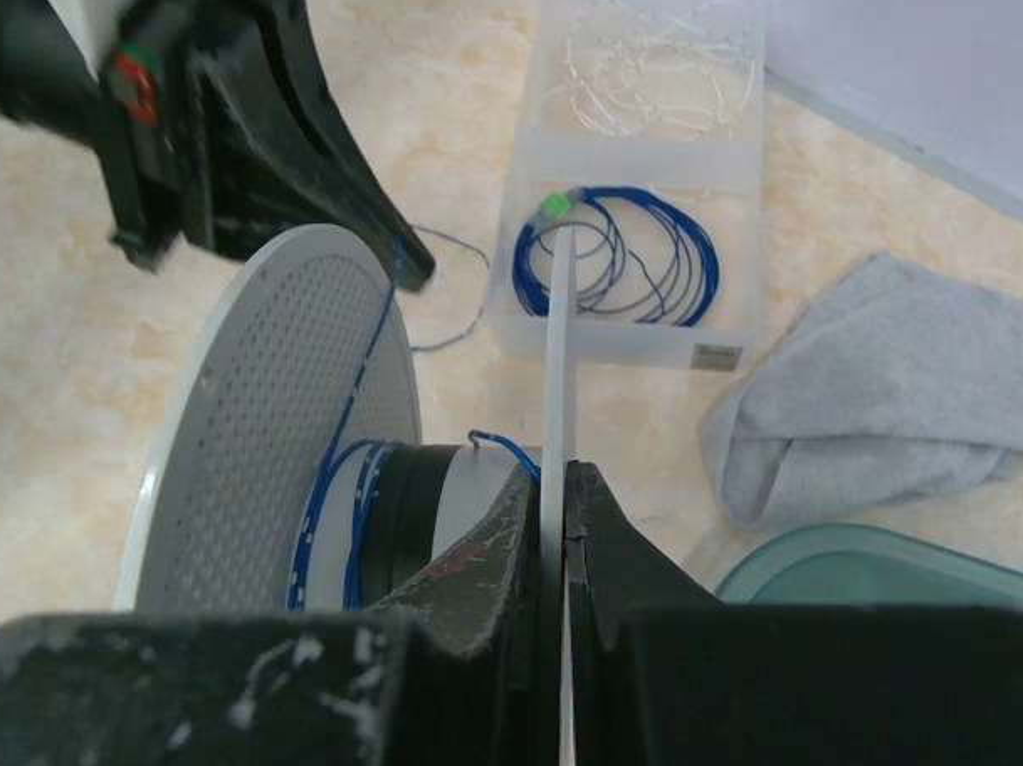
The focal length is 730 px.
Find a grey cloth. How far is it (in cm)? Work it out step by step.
Location: (924, 378)
Opposite edges: (894, 258), (942, 493)
Size in pixels = √((942 - 894)² + (493 - 258)²) = 240 px
Physical size ≈ 15.4 cm
Distance = focal length · physical size / size in pixels = 730 · 15.4 / 240 = 46.8 cm
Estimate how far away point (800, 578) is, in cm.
38.9
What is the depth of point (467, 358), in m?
0.504
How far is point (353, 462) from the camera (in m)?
0.191
